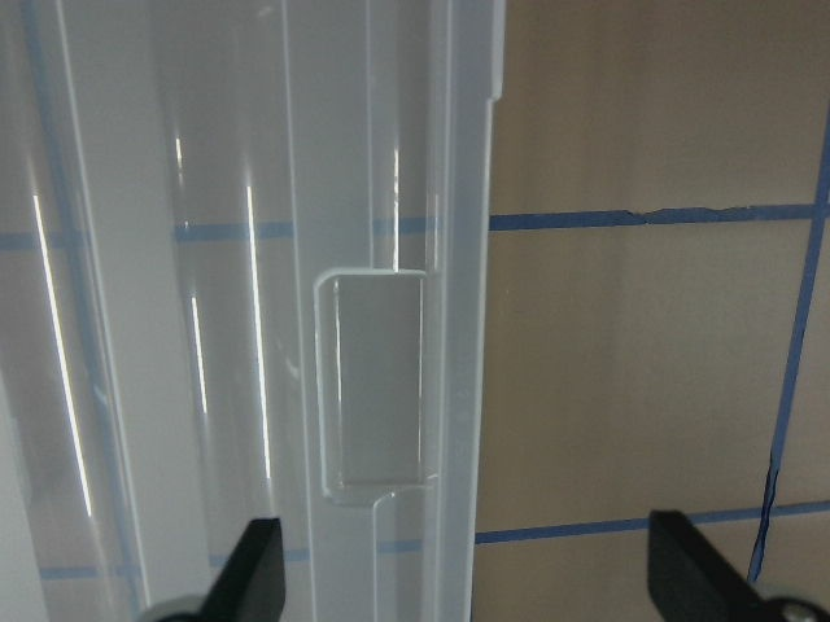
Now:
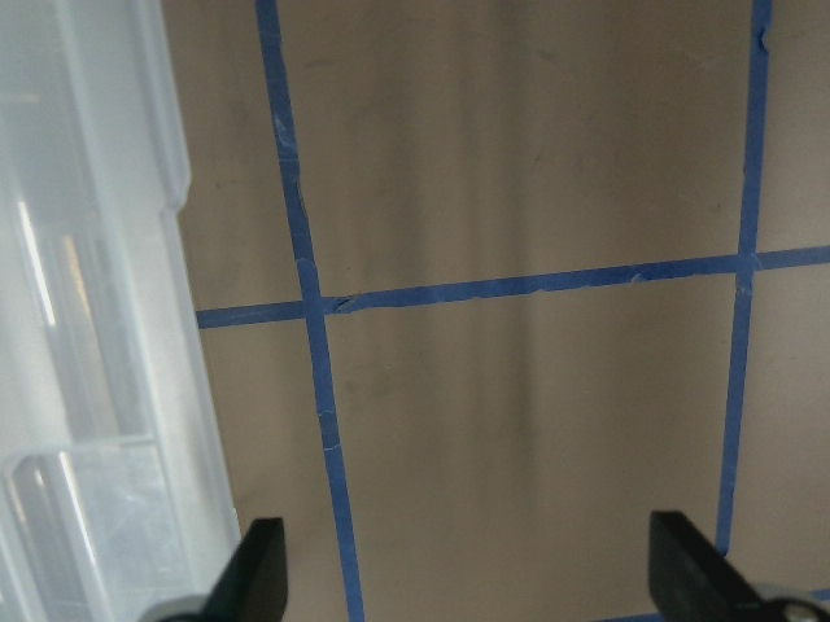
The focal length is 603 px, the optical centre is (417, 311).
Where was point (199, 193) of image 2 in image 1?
out of view
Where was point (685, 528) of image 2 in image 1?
on the gripper
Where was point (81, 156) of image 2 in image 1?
out of view
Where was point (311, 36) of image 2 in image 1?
out of view
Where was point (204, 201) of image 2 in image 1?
out of view
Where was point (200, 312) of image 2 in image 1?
out of view
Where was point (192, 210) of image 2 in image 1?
out of view
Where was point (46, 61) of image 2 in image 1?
out of view
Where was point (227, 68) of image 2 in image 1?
out of view
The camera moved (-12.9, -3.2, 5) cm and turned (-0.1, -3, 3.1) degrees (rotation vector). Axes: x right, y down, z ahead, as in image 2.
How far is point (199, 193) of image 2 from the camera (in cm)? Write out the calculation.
Match in image 1: out of view, so can't triangulate
Depth by eye ≈ 29.9 cm
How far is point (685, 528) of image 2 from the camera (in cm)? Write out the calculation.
Match in image 1: it moves with the camera, so can't triangulate
Depth by eye ≈ 13.3 cm
